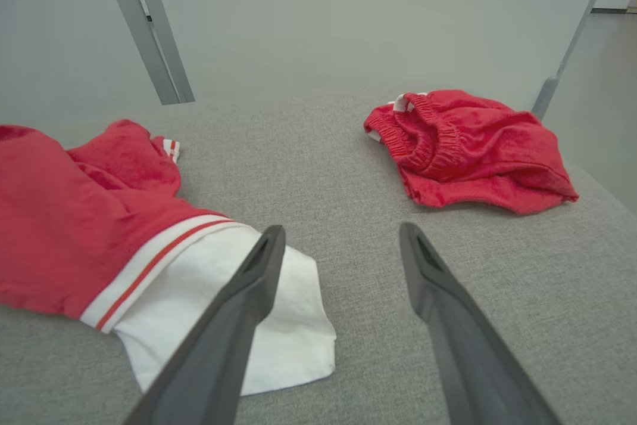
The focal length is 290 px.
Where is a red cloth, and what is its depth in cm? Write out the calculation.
Location: (472, 149)
Edge pixels: (383, 143), (560, 157)
Span in pixels = √((560 - 383)² + (157 - 143)²) = 178 px
Actual span ≈ 14.4 cm
Depth = focal length · actual span / span in pixels = 290 · 14.4 / 178 = 23.5 cm
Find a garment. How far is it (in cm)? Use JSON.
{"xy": [75, 232], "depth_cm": 16.6}
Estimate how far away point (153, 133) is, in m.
0.327
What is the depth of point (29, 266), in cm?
16.4
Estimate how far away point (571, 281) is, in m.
0.203
